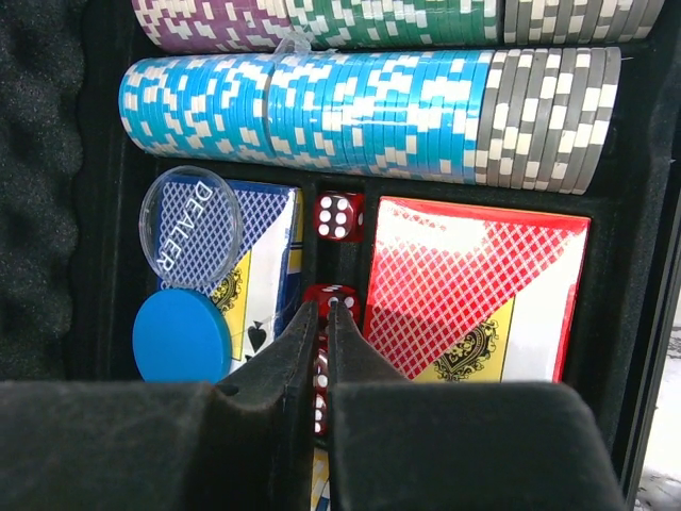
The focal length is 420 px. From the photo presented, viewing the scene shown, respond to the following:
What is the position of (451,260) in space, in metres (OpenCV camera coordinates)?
(0.035, 0.001, 0.135)

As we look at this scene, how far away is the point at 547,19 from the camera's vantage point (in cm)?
11.4

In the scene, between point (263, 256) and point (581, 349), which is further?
point (263, 256)

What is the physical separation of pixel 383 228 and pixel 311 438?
0.244ft

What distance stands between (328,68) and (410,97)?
0.099 feet

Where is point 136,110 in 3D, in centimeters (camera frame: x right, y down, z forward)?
(-7.9, -5.7, 15.9)

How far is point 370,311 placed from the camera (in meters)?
0.147

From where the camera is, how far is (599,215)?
0.121 meters

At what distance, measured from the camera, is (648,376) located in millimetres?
108

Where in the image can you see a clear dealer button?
(189,226)

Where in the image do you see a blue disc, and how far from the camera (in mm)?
[180, 335], 174 mm

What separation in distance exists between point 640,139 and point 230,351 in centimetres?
15.5

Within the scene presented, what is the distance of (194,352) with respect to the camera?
17.3cm

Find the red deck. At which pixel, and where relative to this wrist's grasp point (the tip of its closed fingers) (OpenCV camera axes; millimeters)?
[479, 286], offset (49, -10, -17)

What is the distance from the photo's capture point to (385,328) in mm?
146

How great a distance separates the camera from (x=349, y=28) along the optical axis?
0.447 ft

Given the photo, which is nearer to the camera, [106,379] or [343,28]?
[343,28]

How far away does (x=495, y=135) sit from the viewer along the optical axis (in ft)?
0.369

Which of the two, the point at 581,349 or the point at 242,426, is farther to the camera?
the point at 581,349

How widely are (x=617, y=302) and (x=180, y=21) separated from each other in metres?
0.174
